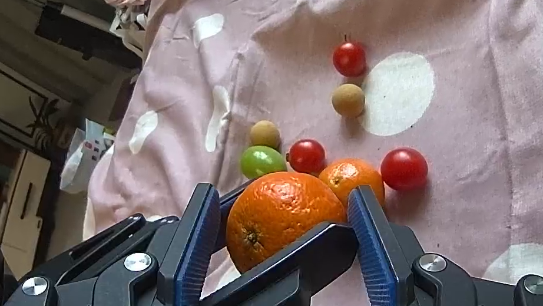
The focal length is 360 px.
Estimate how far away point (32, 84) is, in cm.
201.4
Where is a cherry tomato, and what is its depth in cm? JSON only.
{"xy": [403, 169], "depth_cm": 21.2}
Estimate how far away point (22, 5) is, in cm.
146.3
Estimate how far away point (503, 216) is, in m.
0.162
